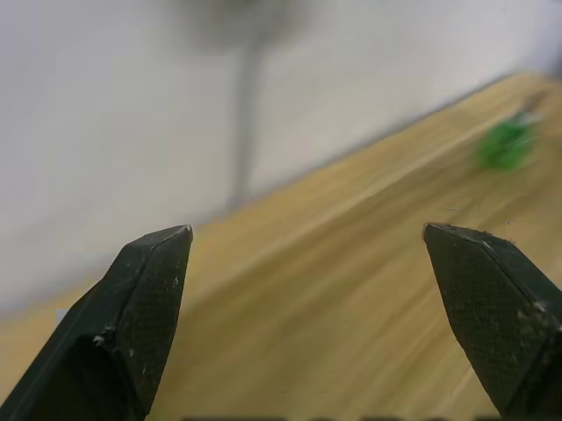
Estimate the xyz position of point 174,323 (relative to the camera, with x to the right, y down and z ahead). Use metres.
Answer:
(-0.025, 0.028, 0.084)

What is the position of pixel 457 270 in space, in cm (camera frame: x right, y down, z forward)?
(4.4, 1.5, 8.6)

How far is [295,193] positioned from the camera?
0.317 m

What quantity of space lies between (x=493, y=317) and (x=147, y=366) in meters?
0.071

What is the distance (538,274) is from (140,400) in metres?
0.082

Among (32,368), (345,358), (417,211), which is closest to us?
(32,368)

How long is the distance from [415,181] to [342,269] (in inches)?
5.13

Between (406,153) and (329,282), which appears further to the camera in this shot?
(406,153)

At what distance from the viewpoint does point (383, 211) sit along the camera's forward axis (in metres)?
0.307

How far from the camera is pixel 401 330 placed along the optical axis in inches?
9.35

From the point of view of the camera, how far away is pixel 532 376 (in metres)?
0.062

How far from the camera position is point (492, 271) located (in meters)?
0.072

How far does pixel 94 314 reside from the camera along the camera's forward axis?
62mm

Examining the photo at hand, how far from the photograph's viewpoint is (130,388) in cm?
6.4

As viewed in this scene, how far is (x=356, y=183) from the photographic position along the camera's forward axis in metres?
0.329

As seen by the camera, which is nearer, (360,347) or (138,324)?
(138,324)

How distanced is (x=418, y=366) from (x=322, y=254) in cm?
10.2

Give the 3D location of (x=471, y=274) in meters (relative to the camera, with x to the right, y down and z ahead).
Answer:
(0.044, 0.015, 0.079)

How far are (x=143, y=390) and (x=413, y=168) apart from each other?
333 mm

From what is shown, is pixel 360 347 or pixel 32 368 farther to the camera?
pixel 360 347

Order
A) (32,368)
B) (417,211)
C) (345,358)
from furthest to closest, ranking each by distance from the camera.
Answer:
(417,211)
(345,358)
(32,368)

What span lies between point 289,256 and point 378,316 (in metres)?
0.079

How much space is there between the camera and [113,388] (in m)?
0.062
